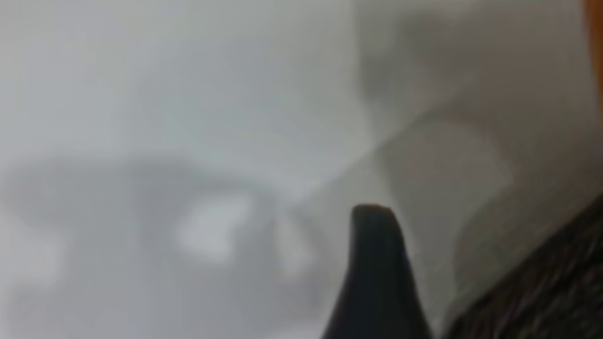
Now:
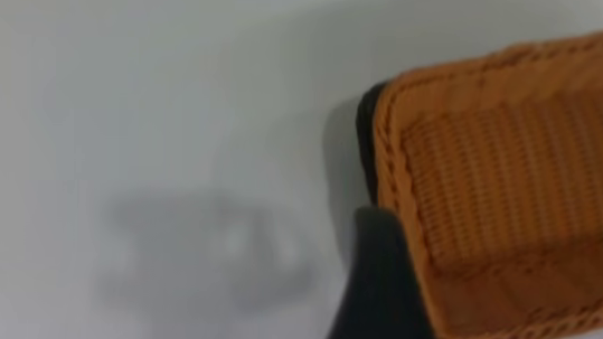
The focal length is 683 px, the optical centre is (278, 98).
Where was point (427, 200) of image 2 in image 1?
out of view
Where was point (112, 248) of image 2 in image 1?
out of view
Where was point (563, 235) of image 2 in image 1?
out of view
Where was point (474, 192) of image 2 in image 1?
out of view
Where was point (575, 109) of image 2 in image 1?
out of view
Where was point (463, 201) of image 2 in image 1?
out of view
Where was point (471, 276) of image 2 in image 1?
out of view
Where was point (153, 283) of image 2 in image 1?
out of view
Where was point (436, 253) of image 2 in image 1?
out of view
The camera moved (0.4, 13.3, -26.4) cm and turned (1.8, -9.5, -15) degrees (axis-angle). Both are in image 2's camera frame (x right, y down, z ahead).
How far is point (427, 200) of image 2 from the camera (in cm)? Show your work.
Match in image 1: out of view, so can't triangulate
Depth ≈ 57.3 cm
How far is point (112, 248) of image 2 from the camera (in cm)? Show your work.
Match in image 1: out of view, so can't triangulate
Depth ≈ 58.5 cm
